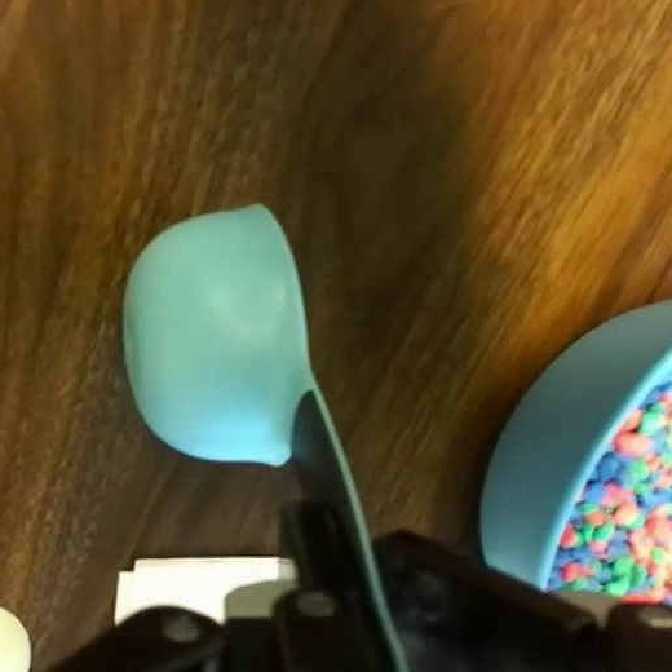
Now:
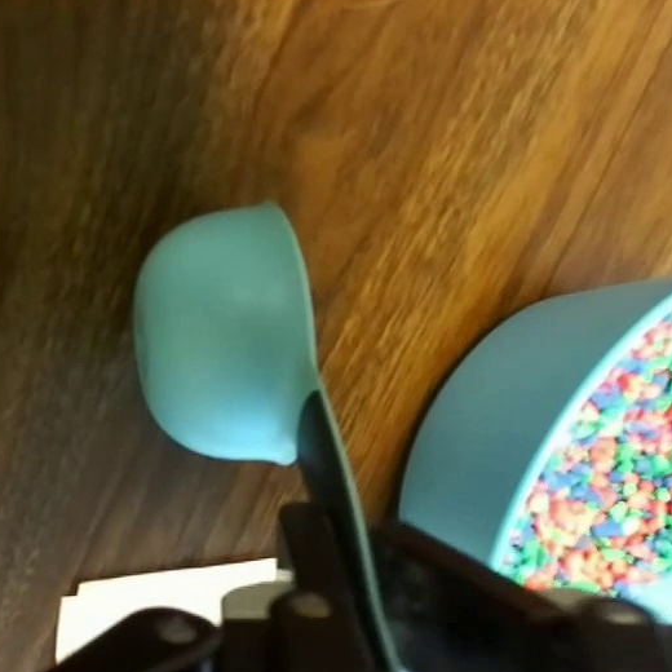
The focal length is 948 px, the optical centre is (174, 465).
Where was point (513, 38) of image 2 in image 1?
[594, 37]
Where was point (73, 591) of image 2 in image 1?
[130, 567]
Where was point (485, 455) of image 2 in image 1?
[549, 456]
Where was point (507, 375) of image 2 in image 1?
[582, 377]
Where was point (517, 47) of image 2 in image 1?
[599, 46]
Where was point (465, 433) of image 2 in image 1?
[537, 436]
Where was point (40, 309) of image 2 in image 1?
[93, 296]
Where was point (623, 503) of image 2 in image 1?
out of view
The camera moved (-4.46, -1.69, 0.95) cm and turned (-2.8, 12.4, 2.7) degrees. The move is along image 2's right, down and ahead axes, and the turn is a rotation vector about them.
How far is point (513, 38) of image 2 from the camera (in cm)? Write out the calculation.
Same point in image 1: (594, 37)
Lens distortion: small
Corrected for the turn = (594, 37) rotated by (2.8, -12.4, -2.7) degrees = (353, -3)
Disparity in x = 353 - 513 = -160 px
Pixels from centre = 353 - 174 = 179 px
Depth = (focal length * move right - pixels from centre * move ahead) / disparity = (948 * (-4.46) - 179 * 0.95) / (-160) = (-4228.08 - 170.05) / (-160) = -4398.13 / (-160) = 27.5 cm
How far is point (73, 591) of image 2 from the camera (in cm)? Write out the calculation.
Same point in image 1: (130, 567)
Lens distortion: small
Corrected for the turn = (130, 567) rotated by (2.8, -12.4, -2.7) degrees = (-76, 530)
Disparity in x = -76 - 73 = -149 px
Pixels from centre = -76 - 174 = -250 px
Depth = (focal length * move right - pixels from centre * move ahead) / disparity = (948 * (-4.46) - (-250) * 0.95) / (-149) = (-4228.08 - (-237.5)) / (-149) = -3990.58 / (-149) = 26.8 cm
